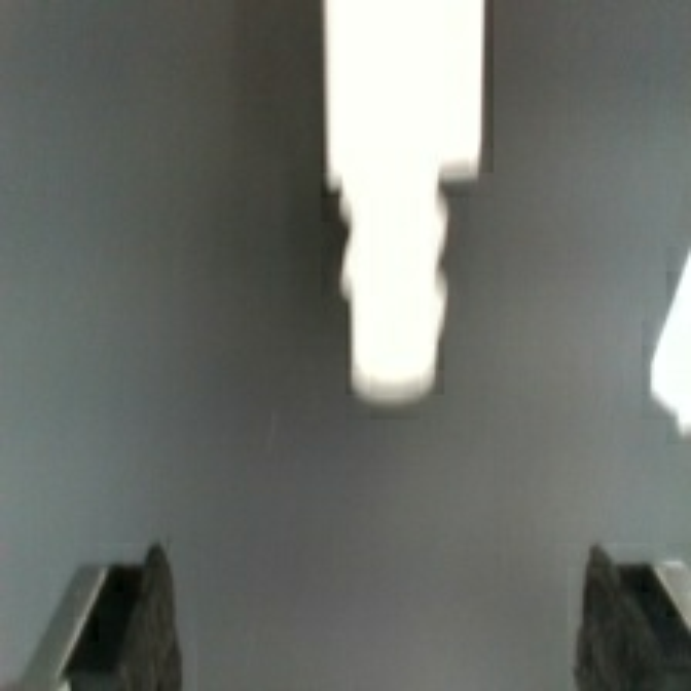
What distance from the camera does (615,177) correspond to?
0.447 ft

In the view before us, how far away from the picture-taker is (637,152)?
136mm

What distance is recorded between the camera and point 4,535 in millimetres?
134

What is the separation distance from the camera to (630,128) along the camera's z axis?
0.444 feet
